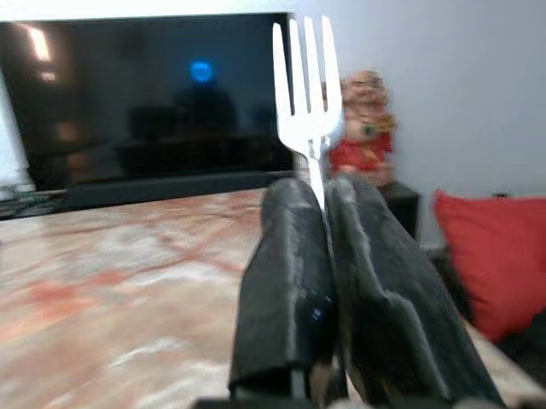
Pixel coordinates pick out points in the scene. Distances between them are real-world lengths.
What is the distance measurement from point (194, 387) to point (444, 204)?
0.807 metres

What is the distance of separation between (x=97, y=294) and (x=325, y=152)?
44.8 centimetres

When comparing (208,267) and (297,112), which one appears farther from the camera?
(208,267)

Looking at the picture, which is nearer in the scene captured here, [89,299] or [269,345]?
[269,345]

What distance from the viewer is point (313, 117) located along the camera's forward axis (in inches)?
4.67

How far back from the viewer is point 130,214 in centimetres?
79.1

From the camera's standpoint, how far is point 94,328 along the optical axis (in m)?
0.392

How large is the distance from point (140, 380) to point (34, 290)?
10.63 inches

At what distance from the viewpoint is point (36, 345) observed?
1.221ft

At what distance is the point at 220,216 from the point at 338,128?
615 mm

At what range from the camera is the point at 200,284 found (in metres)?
0.467

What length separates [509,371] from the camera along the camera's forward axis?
307 mm

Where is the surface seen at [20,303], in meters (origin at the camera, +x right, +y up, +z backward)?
(-0.334, -0.133, -0.452)

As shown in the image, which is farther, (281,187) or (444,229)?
(444,229)

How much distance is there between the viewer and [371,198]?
80 millimetres

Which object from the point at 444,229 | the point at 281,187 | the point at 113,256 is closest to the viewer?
the point at 281,187

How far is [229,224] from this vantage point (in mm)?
667

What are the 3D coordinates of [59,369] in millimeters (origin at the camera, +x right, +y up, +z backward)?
(-209, -162, -336)

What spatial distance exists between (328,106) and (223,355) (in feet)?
0.969

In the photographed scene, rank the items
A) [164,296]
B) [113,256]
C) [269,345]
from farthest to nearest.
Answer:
[113,256]
[164,296]
[269,345]

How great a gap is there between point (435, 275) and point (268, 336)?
0.035 metres

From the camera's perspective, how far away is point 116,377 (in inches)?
12.65

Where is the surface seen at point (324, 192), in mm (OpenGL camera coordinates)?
(14, 3, -95)
